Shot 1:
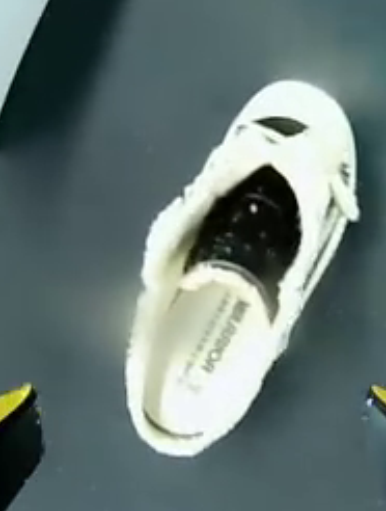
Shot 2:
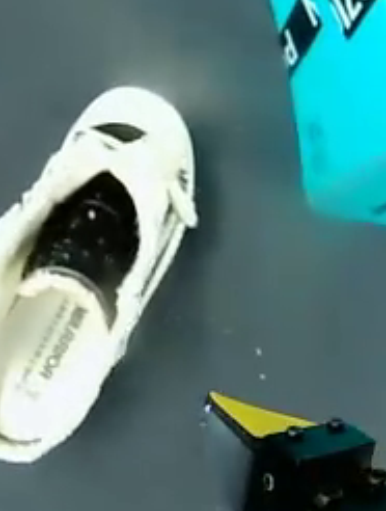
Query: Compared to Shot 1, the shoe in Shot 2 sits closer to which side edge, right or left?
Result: Left.
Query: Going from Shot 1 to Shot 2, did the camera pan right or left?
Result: Right.
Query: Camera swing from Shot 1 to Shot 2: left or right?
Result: Right.
